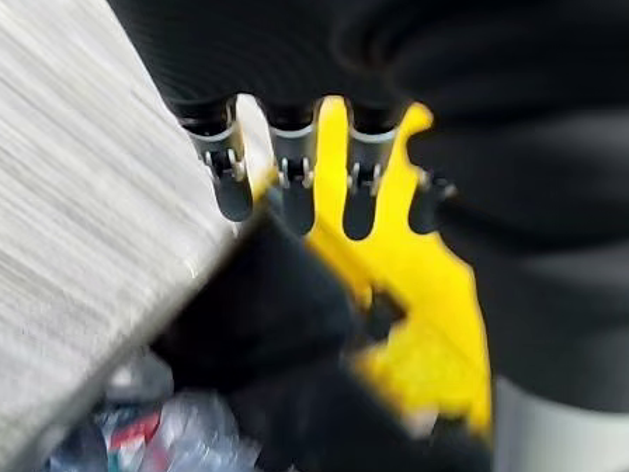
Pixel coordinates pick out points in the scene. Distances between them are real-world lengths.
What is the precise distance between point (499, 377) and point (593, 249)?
35 millimetres

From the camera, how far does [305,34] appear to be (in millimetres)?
88

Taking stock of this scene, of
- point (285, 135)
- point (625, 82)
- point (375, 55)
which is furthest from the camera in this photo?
point (285, 135)

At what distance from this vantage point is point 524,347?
72mm

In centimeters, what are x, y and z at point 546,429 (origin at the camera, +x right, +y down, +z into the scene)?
(4.5, 3.7, 7.7)

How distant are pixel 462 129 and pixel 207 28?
57 mm

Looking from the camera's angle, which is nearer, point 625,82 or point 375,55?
point 625,82

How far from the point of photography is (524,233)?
0.063 m

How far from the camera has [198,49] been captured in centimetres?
9.9

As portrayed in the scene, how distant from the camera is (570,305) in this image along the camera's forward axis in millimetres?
64

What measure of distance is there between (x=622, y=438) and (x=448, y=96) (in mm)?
66

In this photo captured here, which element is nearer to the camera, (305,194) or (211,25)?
(211,25)

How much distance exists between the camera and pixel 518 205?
0.063 meters

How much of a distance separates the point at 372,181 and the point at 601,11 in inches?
4.73

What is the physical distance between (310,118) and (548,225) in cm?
9.7

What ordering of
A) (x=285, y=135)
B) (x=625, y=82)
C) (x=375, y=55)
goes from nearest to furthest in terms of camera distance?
(x=625, y=82) → (x=375, y=55) → (x=285, y=135)

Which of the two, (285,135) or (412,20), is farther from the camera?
(285,135)

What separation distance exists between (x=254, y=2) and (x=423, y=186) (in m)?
0.103

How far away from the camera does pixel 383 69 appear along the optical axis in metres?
0.072

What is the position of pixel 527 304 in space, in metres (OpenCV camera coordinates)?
(0.035, 0.011, 0.068)

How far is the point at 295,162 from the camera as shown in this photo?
170mm

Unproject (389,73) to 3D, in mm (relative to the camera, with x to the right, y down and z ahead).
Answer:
(12, -25, 71)

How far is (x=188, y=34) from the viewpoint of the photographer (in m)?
0.095
